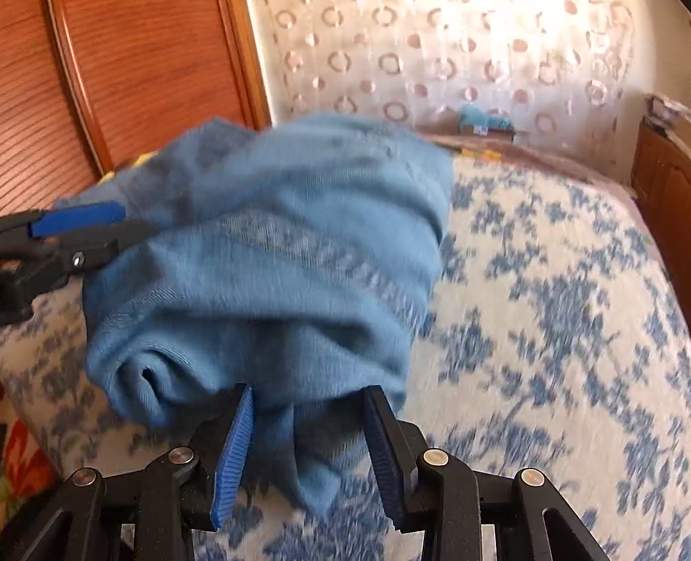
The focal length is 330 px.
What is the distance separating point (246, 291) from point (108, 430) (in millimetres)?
140

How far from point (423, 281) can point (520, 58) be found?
1992 mm

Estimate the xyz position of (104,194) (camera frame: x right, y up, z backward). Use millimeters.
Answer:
(-278, 109, -308)

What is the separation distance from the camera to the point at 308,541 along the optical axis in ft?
0.357

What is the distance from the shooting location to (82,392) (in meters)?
0.167

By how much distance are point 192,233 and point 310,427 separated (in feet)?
0.286

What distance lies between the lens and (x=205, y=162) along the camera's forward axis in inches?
13.21

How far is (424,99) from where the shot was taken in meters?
1.753

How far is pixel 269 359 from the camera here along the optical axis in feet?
0.358

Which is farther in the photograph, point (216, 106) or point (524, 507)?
point (216, 106)

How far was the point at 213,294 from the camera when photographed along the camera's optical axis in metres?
0.109

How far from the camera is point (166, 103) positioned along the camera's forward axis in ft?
2.751

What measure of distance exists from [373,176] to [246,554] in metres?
0.181

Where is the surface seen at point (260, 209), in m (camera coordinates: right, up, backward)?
(-0.035, 0.030, -0.135)

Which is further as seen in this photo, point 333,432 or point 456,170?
point 456,170

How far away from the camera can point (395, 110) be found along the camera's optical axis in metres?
1.857

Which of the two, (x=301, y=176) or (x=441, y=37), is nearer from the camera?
(x=301, y=176)

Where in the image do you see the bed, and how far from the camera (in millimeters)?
(558,327), 184 millimeters
